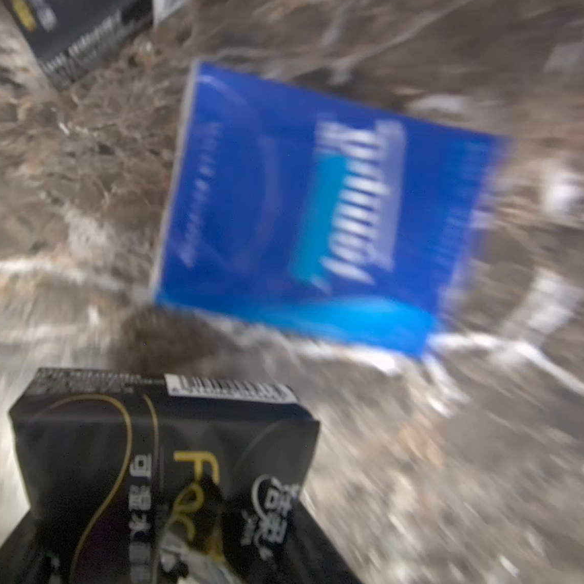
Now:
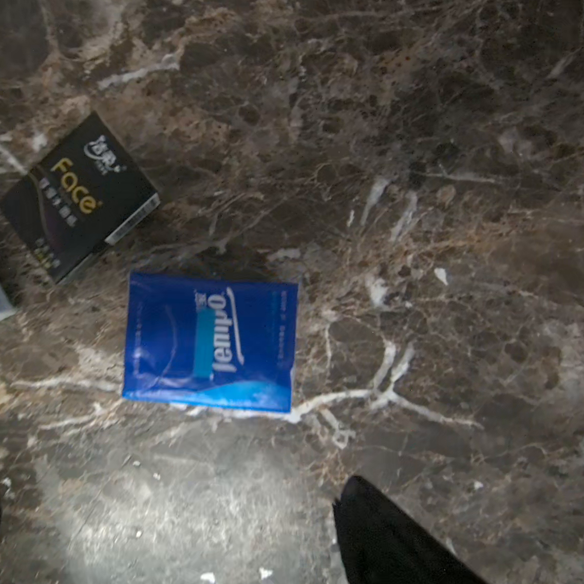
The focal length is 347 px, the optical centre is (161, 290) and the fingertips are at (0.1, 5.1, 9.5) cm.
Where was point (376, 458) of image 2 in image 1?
[478, 428]
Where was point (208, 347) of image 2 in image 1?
[323, 228]
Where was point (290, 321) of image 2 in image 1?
[472, 202]
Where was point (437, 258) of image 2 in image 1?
out of view
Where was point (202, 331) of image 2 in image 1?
[321, 197]
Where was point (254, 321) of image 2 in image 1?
[418, 192]
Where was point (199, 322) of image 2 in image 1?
[317, 179]
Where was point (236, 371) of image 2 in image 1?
[363, 279]
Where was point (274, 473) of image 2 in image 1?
[339, 435]
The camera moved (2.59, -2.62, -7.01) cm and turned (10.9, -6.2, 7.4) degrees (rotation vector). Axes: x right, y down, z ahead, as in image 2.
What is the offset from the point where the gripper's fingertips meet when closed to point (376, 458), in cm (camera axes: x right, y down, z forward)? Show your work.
Match in image 1: (478, 428)
Lens distortion: small
With the camera's turn undone = (478, 428) rotated by (-10.9, 6.2, -7.4) degrees = (617, 479)
Disparity in x = 617 - 376 = 241 px
Pixels from centre = 617 - 161 = 456 px
Depth = (focal length * move right - pixels from centre * move ahead) / disparity = (347 * 2.59 - 456 * (-7.01)) / 241 = (898.73 - (-3196.56)) / 241 = 4095.29 / 241 = 17.0 cm
Right of the camera: about 10.6 cm
Down from the camera: about 7.7 cm
Offset = (right, down, depth) - fingertips = (10.6, 7.7, 17.0) - (0.1, 5.1, 9.5) = (10.5, 2.6, 7.5) cm
Between the fingers? no
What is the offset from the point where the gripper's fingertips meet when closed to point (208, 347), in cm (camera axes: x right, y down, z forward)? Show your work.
Match in image 1: (323, 228)
Lens distortion: small
With the camera's turn undone = (323, 228) rotated by (-10.9, 6.2, -7.4) degrees = (361, 269)
Disparity in x = 361 - 208 = 153 px
Pixels from centre = 361 - 161 = 200 px
Depth = (focal length * move right - pixels from centre * move ahead) / disparity = (347 * 2.59 - 200 * (-7.01)) / 153 = (898.73 - (-1402)) / 153 = 2300.73 / 153 = 15.0 cm
Right of the camera: about 2.0 cm
Down from the camera: about 2.3 cm
Offset = (right, down, depth) - fingertips = (2.0, 2.3, 15.0) - (0.1, 5.1, 9.5) = (1.9, -2.8, 5.5) cm
Between the fingers? no
